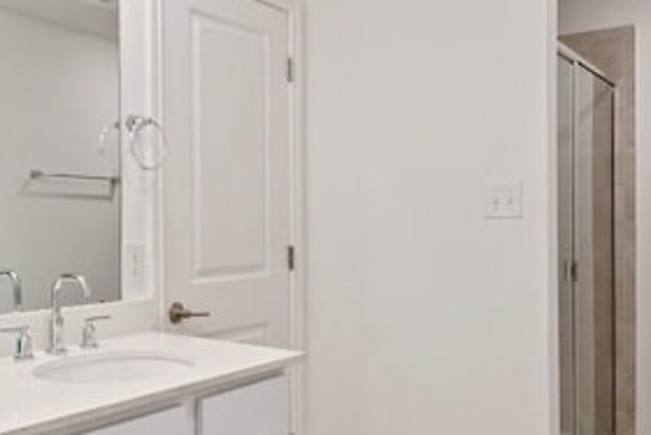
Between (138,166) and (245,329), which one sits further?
(245,329)

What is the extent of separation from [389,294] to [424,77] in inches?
30.0

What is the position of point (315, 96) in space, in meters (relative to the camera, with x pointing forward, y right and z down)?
(2.91, -0.05, -0.46)

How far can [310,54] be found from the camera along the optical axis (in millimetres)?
2921

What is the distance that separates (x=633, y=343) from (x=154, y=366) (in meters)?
2.70

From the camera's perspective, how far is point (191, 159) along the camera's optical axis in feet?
7.75

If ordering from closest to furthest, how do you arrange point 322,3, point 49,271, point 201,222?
1. point 49,271
2. point 201,222
3. point 322,3

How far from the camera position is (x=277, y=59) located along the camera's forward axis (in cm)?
278

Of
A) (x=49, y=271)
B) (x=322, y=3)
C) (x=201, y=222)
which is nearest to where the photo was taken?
(x=49, y=271)

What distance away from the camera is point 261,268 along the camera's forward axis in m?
2.68

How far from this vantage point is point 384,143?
9.08ft

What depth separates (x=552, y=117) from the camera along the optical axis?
8.13ft

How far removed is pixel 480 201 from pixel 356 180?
46cm

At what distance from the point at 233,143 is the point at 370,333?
855mm

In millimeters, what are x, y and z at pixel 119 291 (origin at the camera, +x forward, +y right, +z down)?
(2108, -591, 214)

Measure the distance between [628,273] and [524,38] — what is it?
5.70 ft

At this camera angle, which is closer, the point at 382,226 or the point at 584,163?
the point at 382,226

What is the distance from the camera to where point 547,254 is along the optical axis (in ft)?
8.11

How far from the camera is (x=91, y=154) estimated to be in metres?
2.03

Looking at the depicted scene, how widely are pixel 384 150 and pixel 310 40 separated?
529mm

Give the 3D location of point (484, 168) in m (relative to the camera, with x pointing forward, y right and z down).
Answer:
(2.58, 0.50, -0.16)

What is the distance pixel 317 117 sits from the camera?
9.54ft

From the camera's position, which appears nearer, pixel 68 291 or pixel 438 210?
pixel 68 291
